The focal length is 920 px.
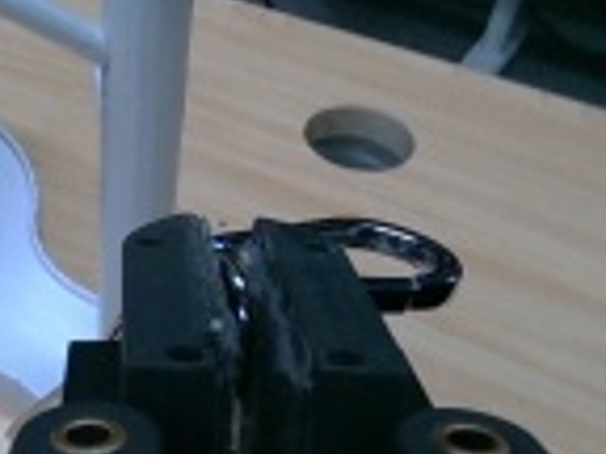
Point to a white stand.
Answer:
(145, 31)

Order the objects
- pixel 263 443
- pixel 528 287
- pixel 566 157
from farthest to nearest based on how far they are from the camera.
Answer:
1. pixel 566 157
2. pixel 528 287
3. pixel 263 443

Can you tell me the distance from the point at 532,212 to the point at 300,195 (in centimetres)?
9.7

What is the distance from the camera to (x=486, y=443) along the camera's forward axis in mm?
76

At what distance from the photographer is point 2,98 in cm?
41.4

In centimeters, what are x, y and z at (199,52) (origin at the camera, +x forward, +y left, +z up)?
(46.6, 5.3, 8.9)

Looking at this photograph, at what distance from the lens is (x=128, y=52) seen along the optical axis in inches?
7.40

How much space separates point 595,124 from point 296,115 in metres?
0.14

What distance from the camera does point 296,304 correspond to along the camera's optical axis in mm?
92

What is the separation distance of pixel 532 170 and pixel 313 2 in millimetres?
1530

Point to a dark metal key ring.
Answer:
(376, 258)

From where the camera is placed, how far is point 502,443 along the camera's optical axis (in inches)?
2.95

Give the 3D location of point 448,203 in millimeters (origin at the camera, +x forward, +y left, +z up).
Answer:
(399, -59, 9)

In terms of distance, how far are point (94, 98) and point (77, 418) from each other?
0.37 m

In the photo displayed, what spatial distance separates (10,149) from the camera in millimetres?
367

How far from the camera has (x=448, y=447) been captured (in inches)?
2.94

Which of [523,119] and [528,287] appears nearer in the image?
[528,287]

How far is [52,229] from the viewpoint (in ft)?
1.16

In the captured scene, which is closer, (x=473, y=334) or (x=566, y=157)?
(x=473, y=334)
